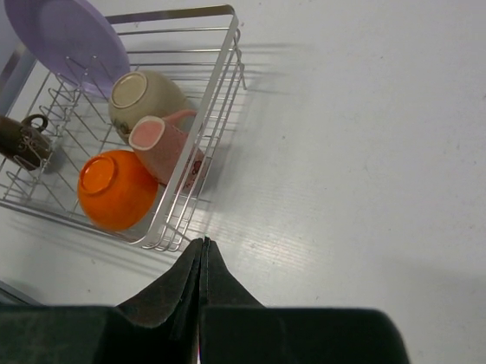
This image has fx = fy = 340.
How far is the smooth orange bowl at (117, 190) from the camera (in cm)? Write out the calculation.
Physical size: about 10.3 cm
Edge pixels: (90, 159), (140, 220)
Apparent size = sqrt((140 - 90)^2 + (220 - 159)^2) = 79 px
Depth = focal length * physical size / apparent size = 340 * 10.3 / 79 = 44.3 cm
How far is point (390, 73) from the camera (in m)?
0.419
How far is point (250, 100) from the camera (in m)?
0.485
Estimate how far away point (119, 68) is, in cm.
50.8
